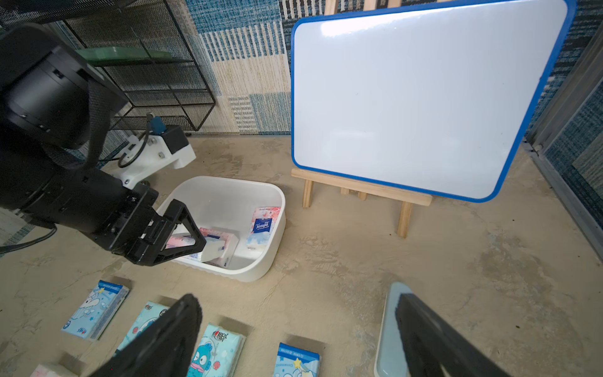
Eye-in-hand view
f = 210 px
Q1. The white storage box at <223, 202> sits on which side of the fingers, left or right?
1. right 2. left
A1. 2

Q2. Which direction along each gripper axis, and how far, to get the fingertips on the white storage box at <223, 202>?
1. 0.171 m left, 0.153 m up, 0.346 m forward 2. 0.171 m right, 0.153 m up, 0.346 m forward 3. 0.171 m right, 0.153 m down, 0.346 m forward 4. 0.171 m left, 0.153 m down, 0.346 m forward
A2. 4

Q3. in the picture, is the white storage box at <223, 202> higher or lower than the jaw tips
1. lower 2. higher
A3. 2

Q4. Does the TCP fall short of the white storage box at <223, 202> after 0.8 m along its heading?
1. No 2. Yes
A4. 1

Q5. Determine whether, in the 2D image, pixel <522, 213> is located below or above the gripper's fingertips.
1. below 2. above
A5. 2

